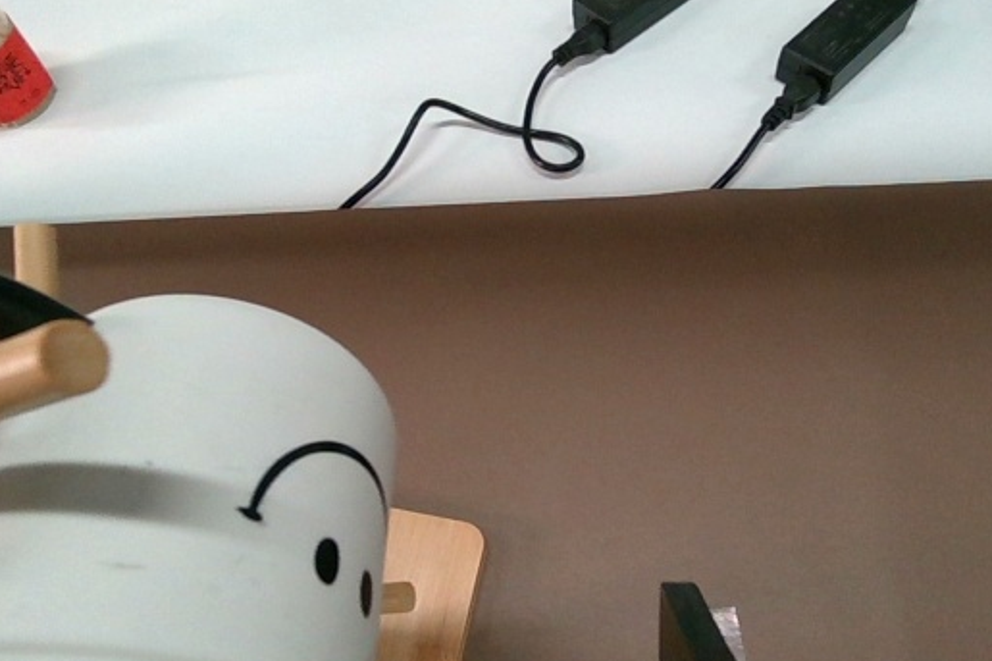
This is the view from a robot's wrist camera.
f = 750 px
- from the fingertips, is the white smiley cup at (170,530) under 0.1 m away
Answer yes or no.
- yes
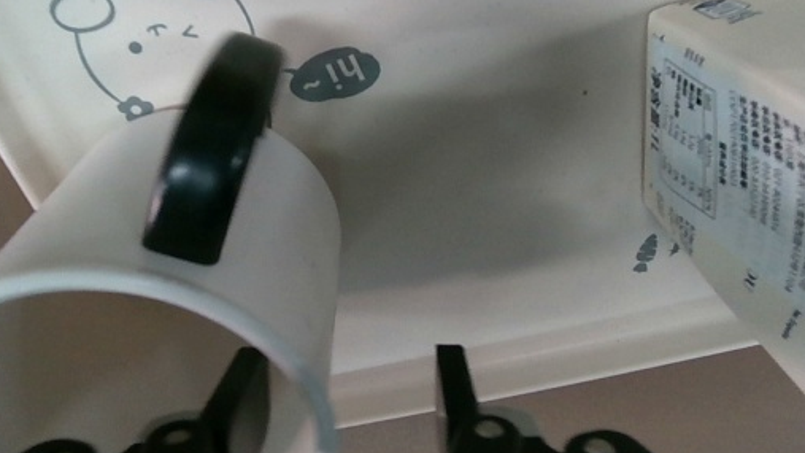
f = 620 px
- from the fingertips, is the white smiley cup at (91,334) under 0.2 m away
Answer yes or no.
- yes
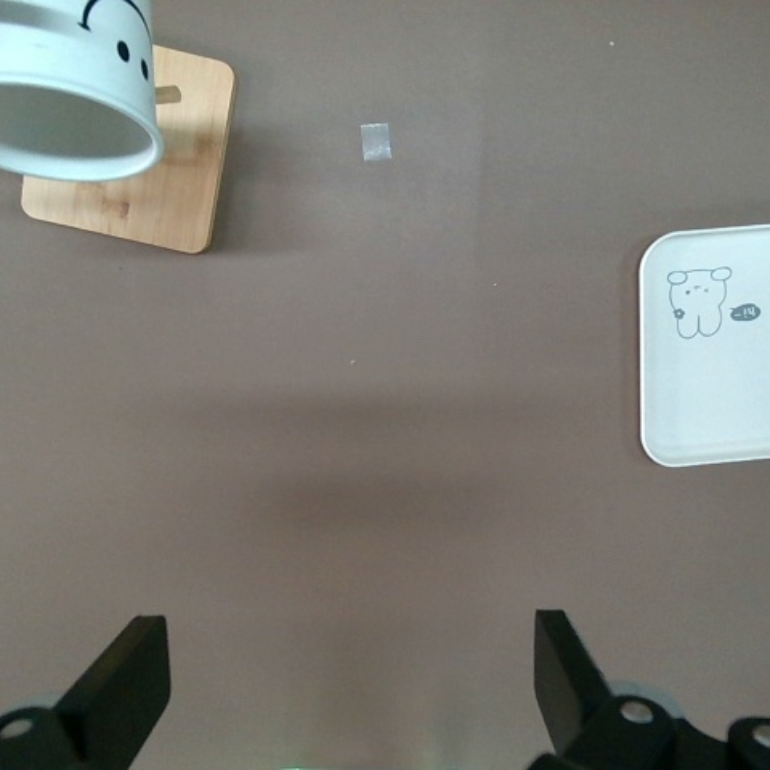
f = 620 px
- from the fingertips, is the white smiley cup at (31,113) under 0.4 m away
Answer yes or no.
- yes
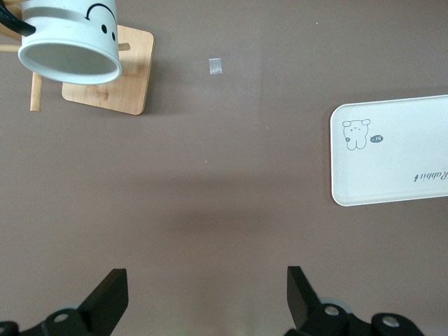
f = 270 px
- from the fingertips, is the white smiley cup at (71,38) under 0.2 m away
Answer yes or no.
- no
